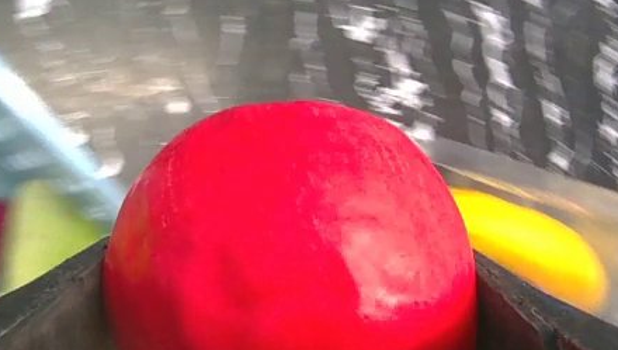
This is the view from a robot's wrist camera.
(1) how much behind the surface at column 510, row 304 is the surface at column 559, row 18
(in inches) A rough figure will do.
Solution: 16 inches
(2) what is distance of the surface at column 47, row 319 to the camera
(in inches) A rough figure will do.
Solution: 4 inches
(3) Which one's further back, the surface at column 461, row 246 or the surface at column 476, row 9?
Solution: the surface at column 476, row 9
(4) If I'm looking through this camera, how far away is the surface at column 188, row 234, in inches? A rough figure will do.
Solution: 4 inches
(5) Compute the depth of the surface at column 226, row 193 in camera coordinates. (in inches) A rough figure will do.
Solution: 4 inches
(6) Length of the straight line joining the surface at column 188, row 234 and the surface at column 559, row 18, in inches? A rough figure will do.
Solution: 19 inches
